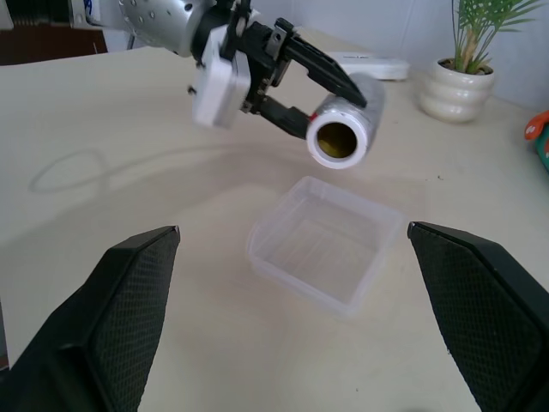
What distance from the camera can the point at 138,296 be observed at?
0.237 feet

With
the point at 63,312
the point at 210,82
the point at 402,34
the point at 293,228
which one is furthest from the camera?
the point at 402,34

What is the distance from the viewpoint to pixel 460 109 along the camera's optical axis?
1.667ft

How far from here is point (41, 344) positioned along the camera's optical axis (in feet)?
0.185

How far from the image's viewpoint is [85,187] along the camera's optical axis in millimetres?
361

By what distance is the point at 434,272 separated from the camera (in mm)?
89

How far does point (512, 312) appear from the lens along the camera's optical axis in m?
0.061

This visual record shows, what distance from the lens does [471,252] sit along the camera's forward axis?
73mm

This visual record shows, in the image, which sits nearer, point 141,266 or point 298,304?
point 141,266

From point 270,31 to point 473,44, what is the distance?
40.8 cm

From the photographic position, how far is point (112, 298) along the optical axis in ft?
0.207

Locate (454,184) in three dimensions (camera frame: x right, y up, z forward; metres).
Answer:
(0.226, 0.024, 0.403)

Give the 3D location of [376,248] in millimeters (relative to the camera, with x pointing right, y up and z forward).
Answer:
(101, -40, 312)

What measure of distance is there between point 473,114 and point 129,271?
589mm

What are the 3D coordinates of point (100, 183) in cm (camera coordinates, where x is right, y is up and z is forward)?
(-17.8, 2.3, 36.6)

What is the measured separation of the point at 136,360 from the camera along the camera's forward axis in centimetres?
7.1

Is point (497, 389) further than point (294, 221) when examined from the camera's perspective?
No

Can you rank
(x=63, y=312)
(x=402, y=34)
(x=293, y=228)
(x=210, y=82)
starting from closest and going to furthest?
(x=63, y=312), (x=210, y=82), (x=293, y=228), (x=402, y=34)

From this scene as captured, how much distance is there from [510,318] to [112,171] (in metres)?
0.393

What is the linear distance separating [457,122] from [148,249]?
573 mm

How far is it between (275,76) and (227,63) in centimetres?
4.7

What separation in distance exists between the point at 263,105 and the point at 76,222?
20.7cm

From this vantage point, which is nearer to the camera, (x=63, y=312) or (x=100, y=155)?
(x=63, y=312)
